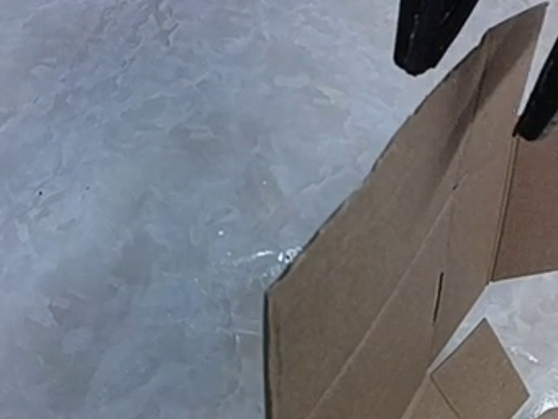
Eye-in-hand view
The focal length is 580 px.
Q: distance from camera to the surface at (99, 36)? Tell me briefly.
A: Close to 42.5 centimeters.
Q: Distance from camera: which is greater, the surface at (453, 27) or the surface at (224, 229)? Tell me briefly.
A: Farther: the surface at (224, 229)
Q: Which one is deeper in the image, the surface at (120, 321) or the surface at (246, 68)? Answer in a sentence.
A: That would be the surface at (246, 68).
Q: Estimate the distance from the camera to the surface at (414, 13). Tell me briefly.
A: Maybe 12.0 centimeters.
